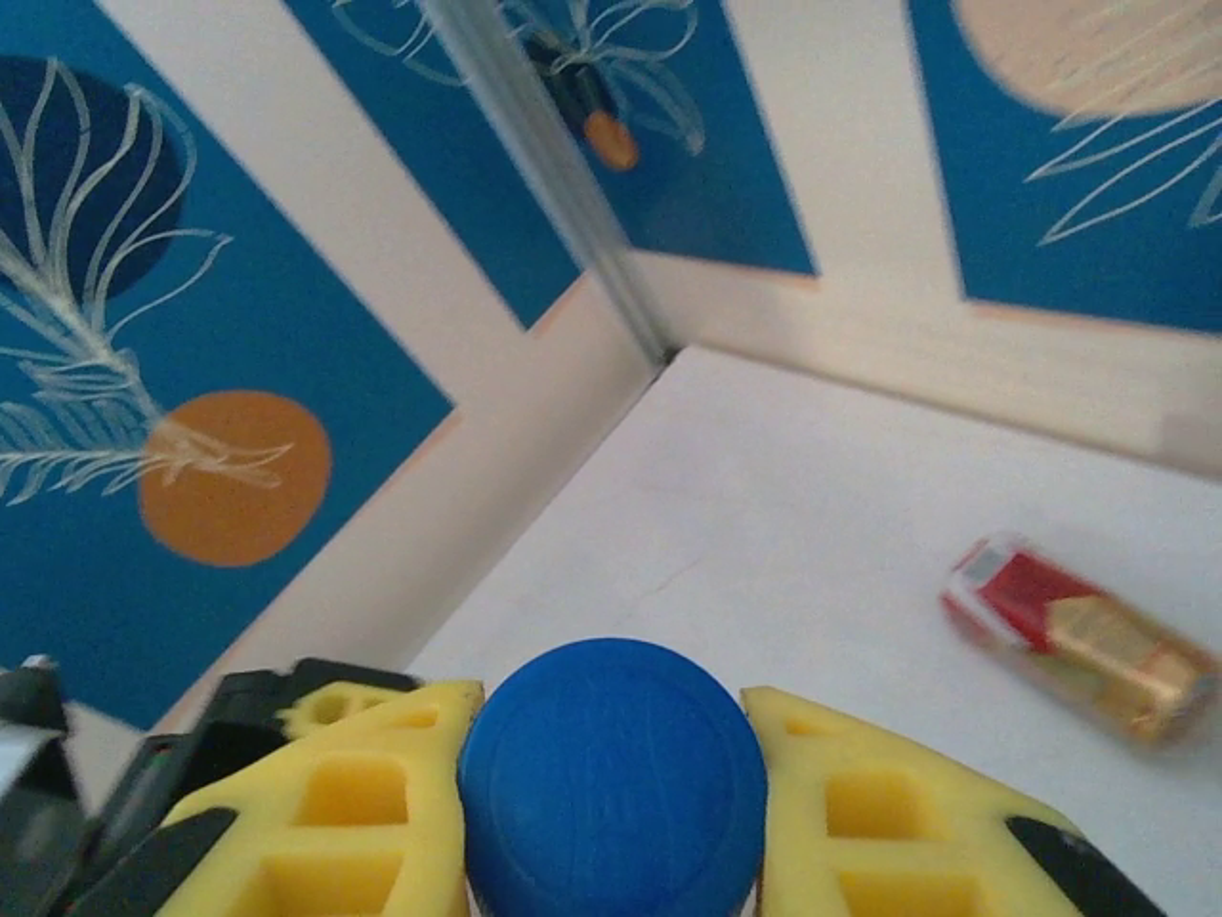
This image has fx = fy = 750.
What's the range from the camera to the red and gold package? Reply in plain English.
The depth is 41 centimeters.
